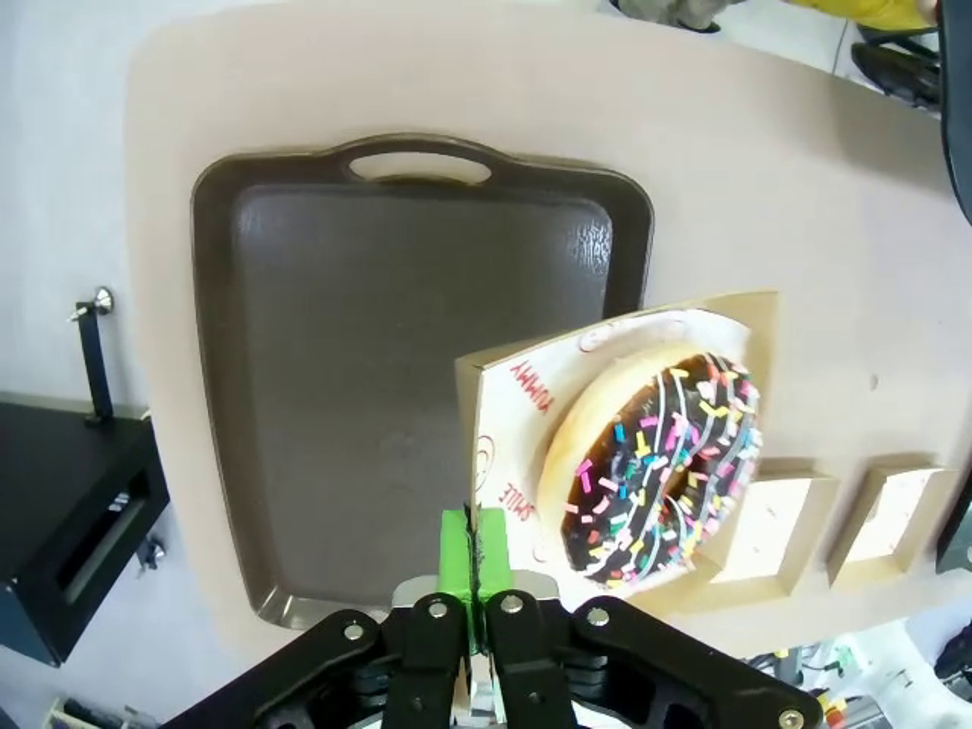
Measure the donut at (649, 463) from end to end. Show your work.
Actual size ≈ 7.9 cm
Edges: (583, 574), (713, 352)
Size in the image = sqrt((713 - 583)^2 + (574 - 352)^2) = 257 px
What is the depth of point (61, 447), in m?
1.06
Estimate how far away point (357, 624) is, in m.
0.09
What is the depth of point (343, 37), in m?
0.29
